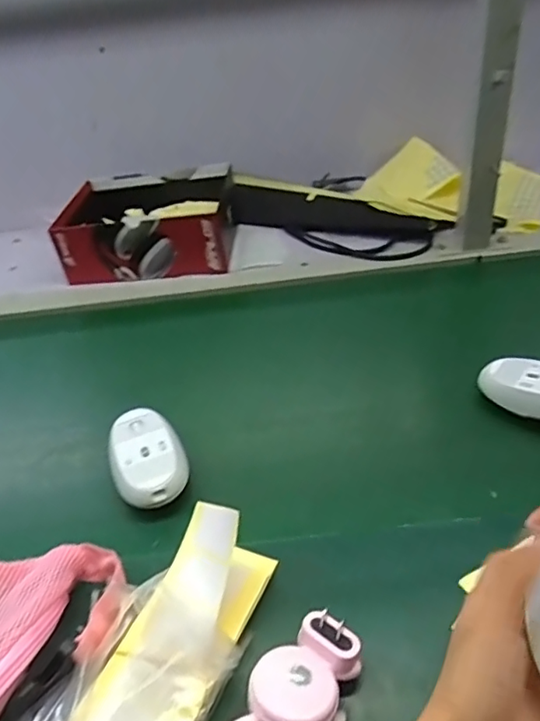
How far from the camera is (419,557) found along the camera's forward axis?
0.420 metres

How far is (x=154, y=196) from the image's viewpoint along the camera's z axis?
925 mm

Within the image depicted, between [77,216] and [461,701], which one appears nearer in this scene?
[461,701]

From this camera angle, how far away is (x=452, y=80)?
1.851ft

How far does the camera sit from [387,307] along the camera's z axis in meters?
0.771

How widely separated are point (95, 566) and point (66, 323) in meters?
0.403

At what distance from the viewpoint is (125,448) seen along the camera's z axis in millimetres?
502

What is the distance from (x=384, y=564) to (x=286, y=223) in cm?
59.2

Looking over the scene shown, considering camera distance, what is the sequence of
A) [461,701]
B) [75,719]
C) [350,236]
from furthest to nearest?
[350,236]
[75,719]
[461,701]

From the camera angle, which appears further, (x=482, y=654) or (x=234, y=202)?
(x=234, y=202)

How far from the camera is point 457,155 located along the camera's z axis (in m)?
0.805

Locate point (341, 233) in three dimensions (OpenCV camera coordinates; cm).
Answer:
(10.8, -19.3, 85.6)

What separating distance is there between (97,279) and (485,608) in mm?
676

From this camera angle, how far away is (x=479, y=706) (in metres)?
0.254

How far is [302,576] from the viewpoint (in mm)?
420

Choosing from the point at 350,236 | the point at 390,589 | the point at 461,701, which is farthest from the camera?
the point at 350,236

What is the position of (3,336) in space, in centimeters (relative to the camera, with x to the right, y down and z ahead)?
(-35.4, -3.2, 74.8)

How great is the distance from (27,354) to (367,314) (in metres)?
0.458

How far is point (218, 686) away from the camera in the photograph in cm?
33.8

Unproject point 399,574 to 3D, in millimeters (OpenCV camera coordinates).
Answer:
(95, 157, 415)

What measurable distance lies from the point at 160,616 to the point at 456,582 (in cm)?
20.8

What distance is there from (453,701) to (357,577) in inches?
6.20

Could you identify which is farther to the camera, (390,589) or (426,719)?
(390,589)
